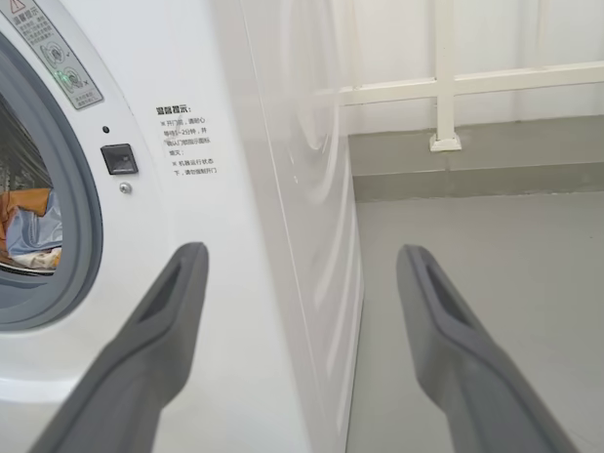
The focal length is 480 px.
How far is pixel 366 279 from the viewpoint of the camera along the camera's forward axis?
0.839m

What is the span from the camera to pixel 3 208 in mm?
520

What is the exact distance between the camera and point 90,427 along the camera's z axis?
6.3cm

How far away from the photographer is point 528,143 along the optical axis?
1023 millimetres

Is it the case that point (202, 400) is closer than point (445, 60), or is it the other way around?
point (202, 400)

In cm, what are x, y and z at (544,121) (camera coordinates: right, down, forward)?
(55.6, -24.1, 108.4)

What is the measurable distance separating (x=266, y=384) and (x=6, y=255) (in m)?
0.343

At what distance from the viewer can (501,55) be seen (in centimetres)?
97.0

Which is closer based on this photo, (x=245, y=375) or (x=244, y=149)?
(x=244, y=149)

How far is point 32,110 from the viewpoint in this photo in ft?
0.986

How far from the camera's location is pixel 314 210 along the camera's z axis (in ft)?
1.506

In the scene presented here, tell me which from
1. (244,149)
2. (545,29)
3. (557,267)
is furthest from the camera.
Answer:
(545,29)

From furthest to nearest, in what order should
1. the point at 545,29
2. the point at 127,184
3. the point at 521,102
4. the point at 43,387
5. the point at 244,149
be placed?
the point at 521,102, the point at 545,29, the point at 43,387, the point at 127,184, the point at 244,149

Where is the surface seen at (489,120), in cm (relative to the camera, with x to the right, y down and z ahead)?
(43.6, -24.8, 110.4)

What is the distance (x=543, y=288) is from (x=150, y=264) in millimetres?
645

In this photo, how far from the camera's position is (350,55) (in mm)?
995

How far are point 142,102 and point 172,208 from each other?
0.238 feet

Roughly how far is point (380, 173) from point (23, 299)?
0.739m

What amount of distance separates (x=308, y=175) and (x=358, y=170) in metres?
0.611

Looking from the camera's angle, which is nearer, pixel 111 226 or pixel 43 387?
pixel 111 226

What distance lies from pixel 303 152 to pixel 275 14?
12.3 centimetres

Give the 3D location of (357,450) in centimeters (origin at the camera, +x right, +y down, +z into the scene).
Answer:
(6.5, 26.7, 59.7)

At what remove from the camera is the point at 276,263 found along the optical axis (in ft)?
1.108
